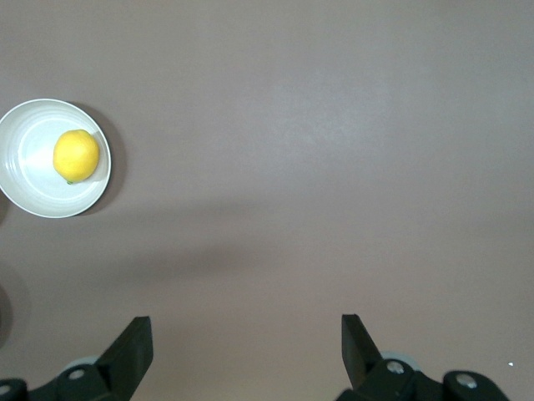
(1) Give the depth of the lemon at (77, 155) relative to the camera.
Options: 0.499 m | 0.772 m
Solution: 0.499 m
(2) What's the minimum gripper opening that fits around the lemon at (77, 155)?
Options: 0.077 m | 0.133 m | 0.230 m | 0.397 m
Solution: 0.077 m
